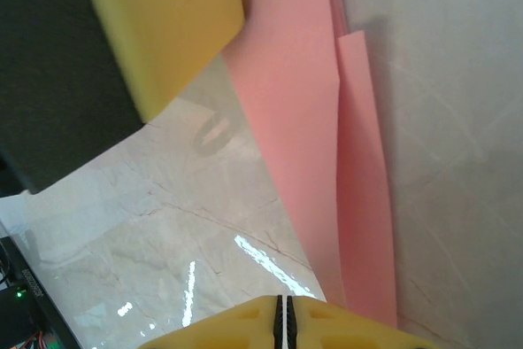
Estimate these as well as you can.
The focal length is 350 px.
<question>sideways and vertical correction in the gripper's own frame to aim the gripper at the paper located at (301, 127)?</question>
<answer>right 0.4 cm, up 4.4 cm</answer>
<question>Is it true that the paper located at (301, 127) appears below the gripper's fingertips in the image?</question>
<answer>no</answer>
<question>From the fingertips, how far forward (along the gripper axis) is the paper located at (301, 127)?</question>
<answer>approx. 2.2 cm</answer>
